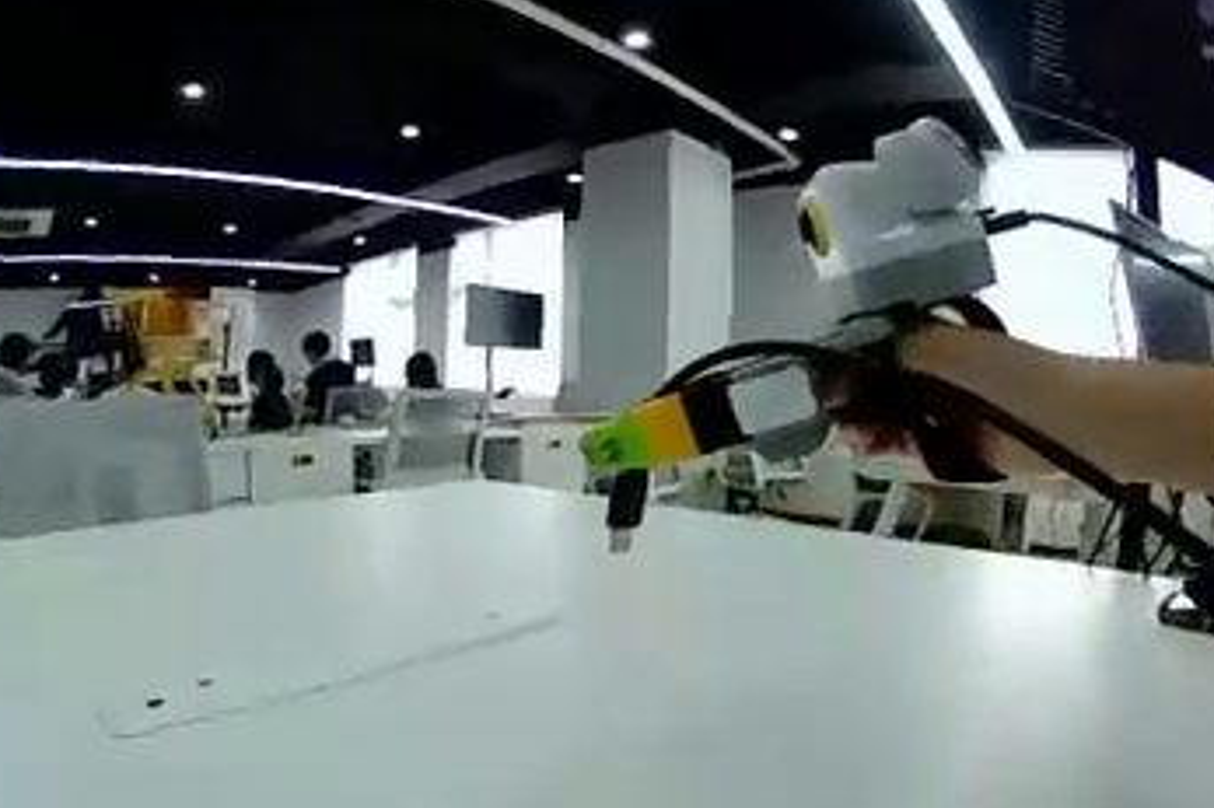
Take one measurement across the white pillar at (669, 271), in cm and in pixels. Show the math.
Physical size ~ 101.2 cm
Endpoints: (579, 271), (732, 271)
Apparent size = 732 - 579 = 153 px
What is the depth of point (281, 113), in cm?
390.5
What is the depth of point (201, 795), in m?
0.24
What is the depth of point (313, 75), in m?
3.49
